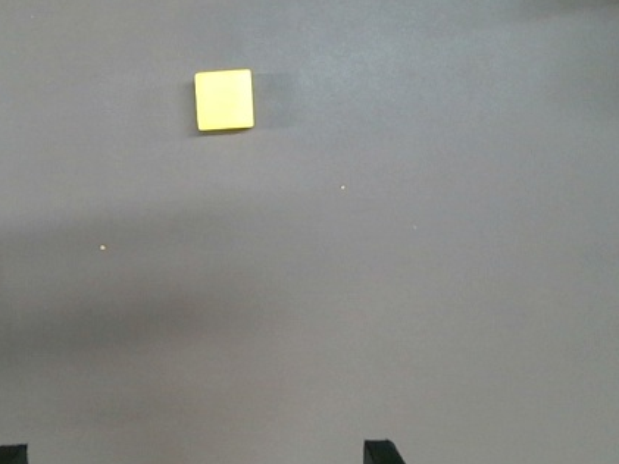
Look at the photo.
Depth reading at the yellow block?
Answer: ~0.501 metres.
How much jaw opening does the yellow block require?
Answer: ~0.049 metres.
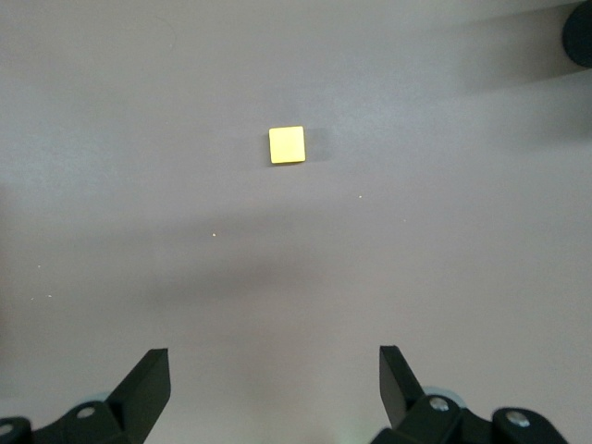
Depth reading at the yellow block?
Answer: ~0.523 metres.
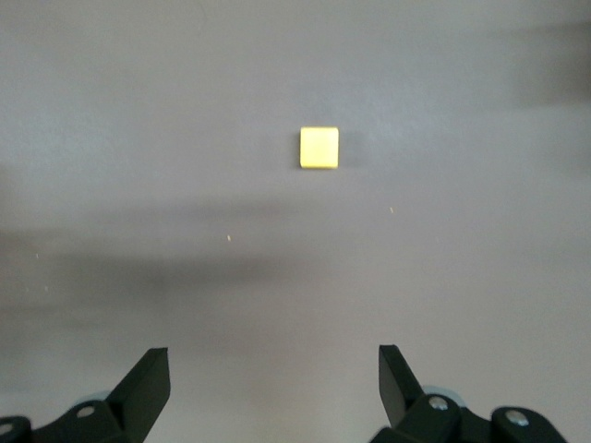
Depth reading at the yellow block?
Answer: ~0.472 metres.
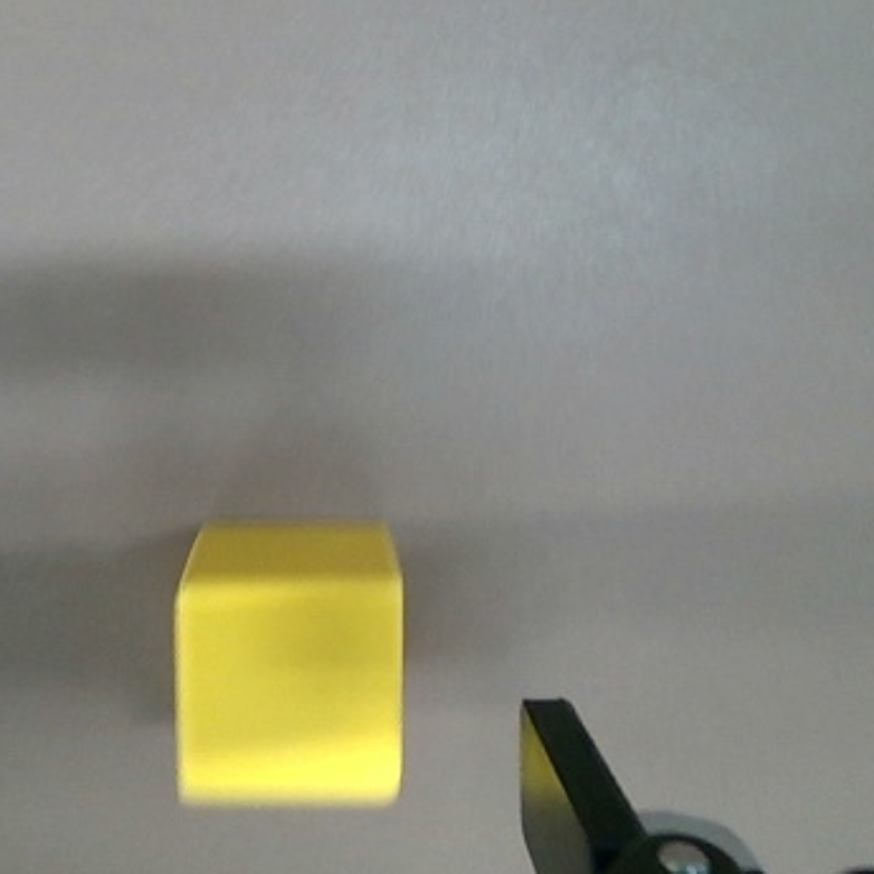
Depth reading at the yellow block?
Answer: ~0.203 metres.
